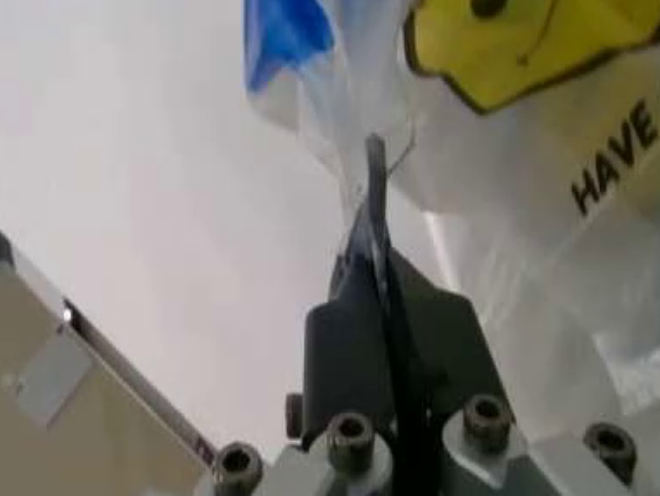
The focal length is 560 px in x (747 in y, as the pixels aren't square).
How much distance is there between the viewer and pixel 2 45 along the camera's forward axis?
70.4cm

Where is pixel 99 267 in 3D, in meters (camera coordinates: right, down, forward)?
(-0.353, 0.022, 0.847)

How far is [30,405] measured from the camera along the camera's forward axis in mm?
2097

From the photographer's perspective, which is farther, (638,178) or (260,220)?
(260,220)

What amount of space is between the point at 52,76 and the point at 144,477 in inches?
65.77

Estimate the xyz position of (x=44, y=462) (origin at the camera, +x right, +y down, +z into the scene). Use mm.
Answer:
(-1066, 599, 2026)

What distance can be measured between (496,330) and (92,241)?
0.63 metres

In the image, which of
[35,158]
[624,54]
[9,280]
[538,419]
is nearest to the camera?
[624,54]

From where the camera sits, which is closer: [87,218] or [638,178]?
[638,178]

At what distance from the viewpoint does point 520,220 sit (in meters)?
0.36

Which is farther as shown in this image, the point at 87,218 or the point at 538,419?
the point at 87,218

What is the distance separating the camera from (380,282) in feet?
0.43

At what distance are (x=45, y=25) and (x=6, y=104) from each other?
0.18m

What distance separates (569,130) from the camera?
1.084 feet

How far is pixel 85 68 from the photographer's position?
25.29 inches

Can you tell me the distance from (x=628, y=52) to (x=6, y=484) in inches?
88.46

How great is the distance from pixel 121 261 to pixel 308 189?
38.0 centimetres

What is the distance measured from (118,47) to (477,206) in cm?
42.0

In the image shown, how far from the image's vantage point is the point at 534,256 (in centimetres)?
36.9

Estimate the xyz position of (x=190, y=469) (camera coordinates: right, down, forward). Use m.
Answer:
(-0.545, 0.650, 2.149)

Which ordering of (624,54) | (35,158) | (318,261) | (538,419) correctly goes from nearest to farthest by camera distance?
(624,54) < (538,419) < (318,261) < (35,158)

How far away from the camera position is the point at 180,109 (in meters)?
0.60

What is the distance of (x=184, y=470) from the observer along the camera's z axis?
214.1 centimetres
